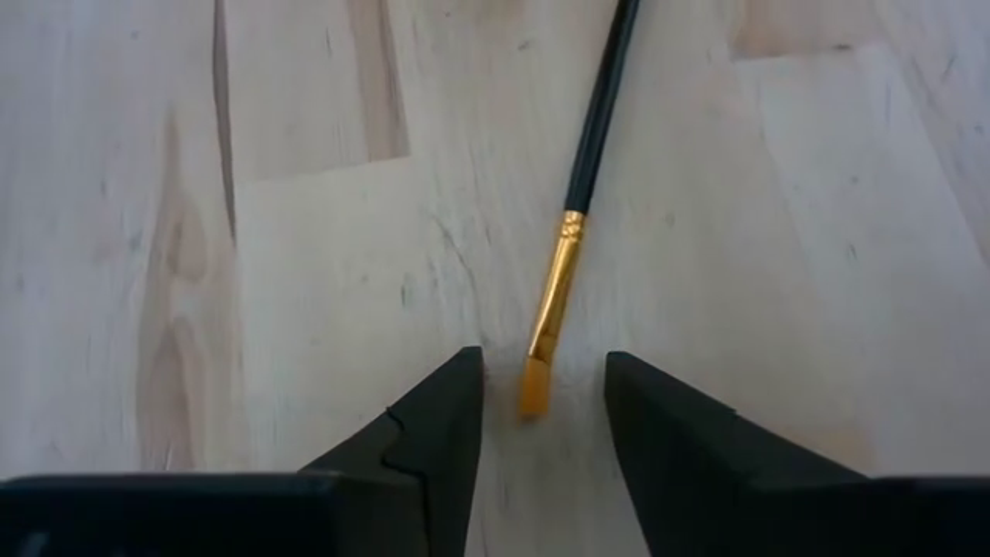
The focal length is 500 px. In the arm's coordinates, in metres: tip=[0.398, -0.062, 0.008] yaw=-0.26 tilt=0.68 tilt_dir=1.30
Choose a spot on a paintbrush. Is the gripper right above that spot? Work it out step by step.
Paintbrush: pixel (576, 217)
Where the gripper would land: (545, 370)
Error right in the picture ≈ 0.008 m
Error up in the picture ≈ 0.032 m
Picture right, in the arm's axes = (cos(yaw), sin(yaw)) = (cos(-0.26), sin(-0.26)) = (0.966, -0.257)
Picture up, in the arm's axes = (-sin(yaw), cos(yaw)) = (0.257, 0.966)
Move = error right * picture right + error up * picture up = 0.008 * (0.966, -0.257) + 0.032 * (0.257, 0.966) = (0.016, 0.029) m
New position = tip + move = (0.398, -0.062) + (0.016, 0.029) = (0.414, -0.033) m
Distance to move = sqrt(0.016^2 + 0.029^2) = 0.033 m
Lined up (within 0.02 m)? 0.033 >= 0.02, so no
